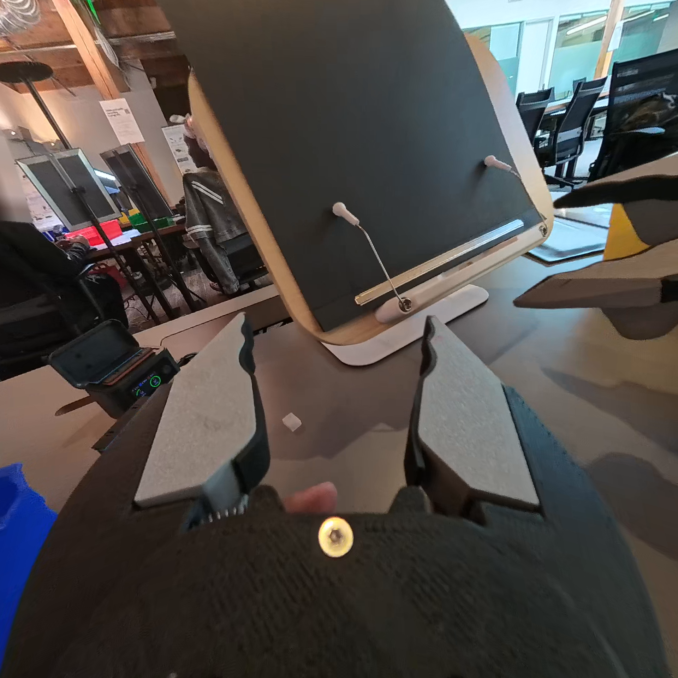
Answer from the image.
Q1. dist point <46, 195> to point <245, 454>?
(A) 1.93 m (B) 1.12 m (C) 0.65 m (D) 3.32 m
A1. (A) 1.93 m

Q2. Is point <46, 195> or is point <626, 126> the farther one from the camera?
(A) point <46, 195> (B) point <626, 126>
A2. (B) point <626, 126>

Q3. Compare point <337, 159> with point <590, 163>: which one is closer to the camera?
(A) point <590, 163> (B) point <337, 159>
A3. (B) point <337, 159>

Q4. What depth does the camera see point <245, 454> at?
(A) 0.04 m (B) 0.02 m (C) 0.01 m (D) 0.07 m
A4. (D) 0.07 m

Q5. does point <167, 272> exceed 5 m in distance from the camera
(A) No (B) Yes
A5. (A) No

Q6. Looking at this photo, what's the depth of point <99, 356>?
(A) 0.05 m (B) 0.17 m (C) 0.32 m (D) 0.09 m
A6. (C) 0.32 m

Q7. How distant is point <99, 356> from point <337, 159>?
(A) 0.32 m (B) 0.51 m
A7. (A) 0.32 m

